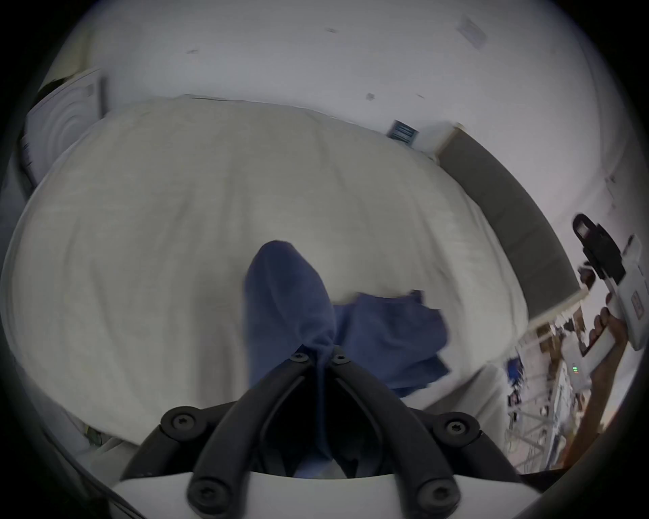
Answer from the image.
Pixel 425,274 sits 393 millimeters from the camera.
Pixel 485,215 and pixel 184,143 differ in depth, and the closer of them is pixel 184,143.
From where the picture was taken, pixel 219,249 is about 254 millimeters away.
